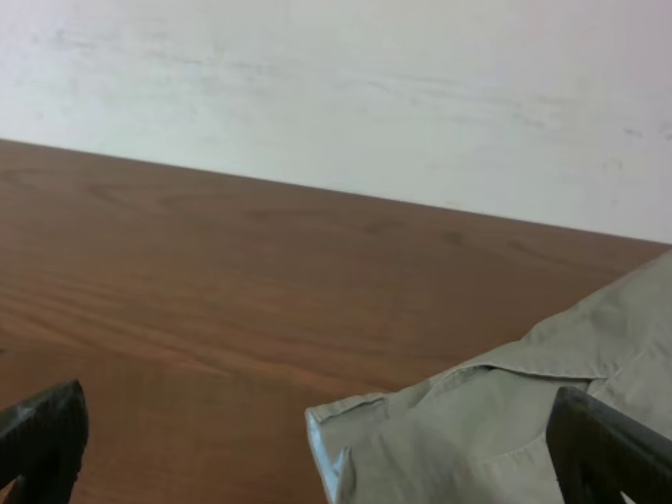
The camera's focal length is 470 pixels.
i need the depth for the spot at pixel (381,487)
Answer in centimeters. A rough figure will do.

26 cm

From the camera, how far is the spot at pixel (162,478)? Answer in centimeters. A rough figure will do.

25 cm

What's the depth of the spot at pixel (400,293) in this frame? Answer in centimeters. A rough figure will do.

43 cm

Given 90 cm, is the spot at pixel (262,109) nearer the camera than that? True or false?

true

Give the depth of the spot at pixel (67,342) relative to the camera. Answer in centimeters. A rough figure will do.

32 cm

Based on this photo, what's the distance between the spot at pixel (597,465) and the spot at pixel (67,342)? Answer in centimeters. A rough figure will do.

34 cm

